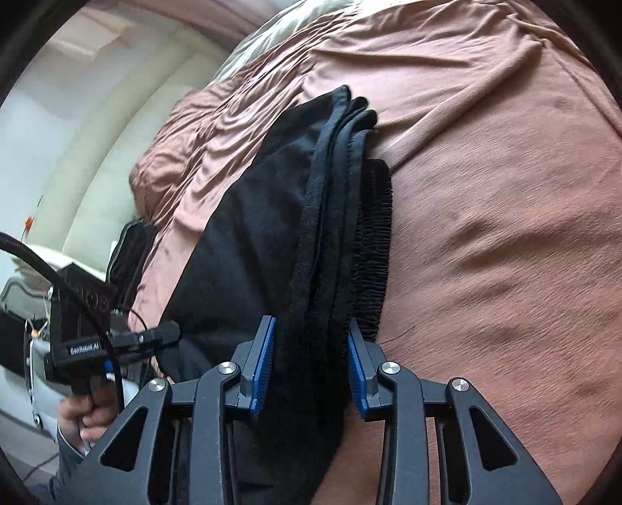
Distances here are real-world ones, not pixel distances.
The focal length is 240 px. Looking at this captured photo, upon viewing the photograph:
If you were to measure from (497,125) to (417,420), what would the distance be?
195 millimetres

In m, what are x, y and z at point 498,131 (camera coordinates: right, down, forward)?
(0.137, -0.097, 0.119)

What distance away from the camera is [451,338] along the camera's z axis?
4.47 inches

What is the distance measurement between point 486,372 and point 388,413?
7.3cm

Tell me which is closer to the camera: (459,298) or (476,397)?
(476,397)

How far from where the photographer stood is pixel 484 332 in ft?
0.332

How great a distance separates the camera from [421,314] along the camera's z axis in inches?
5.11

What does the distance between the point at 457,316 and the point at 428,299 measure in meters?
0.020

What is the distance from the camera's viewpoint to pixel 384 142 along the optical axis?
0.187 m

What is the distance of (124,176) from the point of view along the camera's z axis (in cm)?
83.4

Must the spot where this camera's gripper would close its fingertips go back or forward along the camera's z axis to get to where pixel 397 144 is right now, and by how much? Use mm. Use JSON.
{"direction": "forward", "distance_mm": 44}

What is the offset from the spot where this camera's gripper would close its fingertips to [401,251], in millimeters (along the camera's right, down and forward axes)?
(58, -45, 21)

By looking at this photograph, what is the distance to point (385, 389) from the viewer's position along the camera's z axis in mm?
71

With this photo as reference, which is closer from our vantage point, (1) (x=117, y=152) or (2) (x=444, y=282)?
(2) (x=444, y=282)

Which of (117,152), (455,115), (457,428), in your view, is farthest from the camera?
(117,152)

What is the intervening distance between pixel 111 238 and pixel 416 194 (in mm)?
1080

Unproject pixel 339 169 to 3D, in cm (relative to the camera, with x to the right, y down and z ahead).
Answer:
(1.7, -5.6, 13.7)

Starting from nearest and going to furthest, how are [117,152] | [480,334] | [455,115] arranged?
1. [480,334]
2. [455,115]
3. [117,152]

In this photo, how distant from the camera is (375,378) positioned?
0.074 meters

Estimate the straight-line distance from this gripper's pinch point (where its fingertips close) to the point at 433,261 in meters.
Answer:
0.083

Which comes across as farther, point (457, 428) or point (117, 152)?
point (117, 152)

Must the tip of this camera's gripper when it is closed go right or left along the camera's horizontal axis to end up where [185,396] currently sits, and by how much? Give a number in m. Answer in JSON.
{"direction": "left", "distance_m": 0.041}

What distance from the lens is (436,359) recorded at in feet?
0.376

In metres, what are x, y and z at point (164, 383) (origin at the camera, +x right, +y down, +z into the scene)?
(-0.048, 0.039, 0.064)

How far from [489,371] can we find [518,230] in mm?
78

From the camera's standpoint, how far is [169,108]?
3.236 ft
